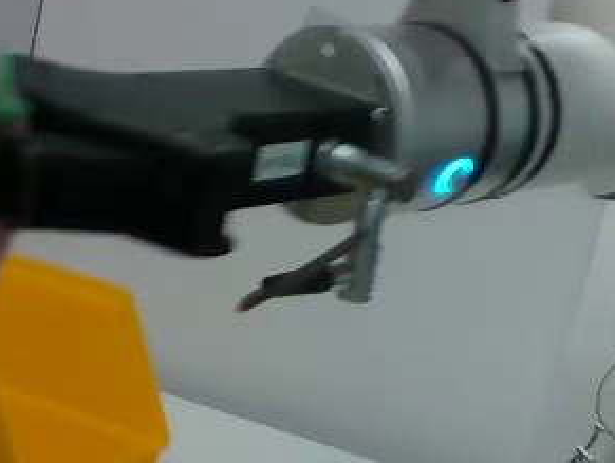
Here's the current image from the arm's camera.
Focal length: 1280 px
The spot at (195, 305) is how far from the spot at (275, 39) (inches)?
About 7.5 inches.
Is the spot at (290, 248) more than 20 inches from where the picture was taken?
Yes.
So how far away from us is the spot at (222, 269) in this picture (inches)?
About 34.9 inches.
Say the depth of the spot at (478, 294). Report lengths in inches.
About 33.7 inches.
